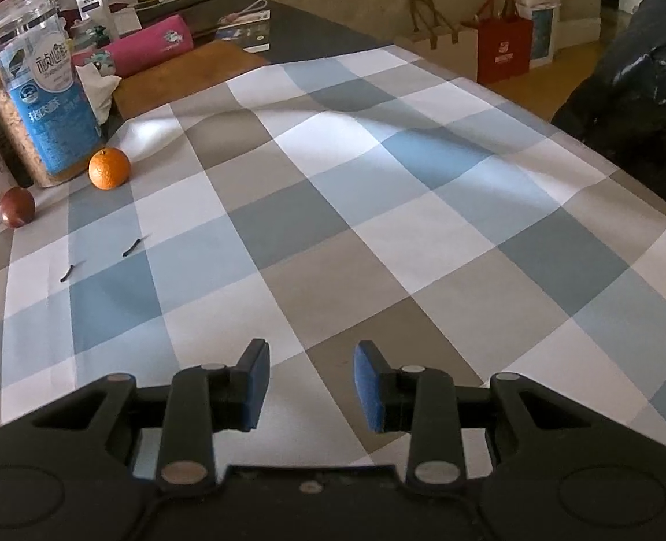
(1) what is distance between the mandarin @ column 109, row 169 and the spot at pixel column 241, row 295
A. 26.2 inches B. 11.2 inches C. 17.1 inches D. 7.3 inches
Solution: D.
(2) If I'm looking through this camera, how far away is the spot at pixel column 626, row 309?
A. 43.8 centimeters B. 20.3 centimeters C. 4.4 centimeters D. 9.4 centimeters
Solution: B.
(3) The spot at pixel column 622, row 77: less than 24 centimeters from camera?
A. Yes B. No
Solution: B.
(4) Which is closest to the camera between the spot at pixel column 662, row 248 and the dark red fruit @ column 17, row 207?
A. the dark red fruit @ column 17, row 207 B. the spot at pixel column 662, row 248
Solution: B.
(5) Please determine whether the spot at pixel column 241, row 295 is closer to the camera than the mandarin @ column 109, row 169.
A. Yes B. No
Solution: A.
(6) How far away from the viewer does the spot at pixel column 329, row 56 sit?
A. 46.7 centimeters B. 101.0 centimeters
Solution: A.
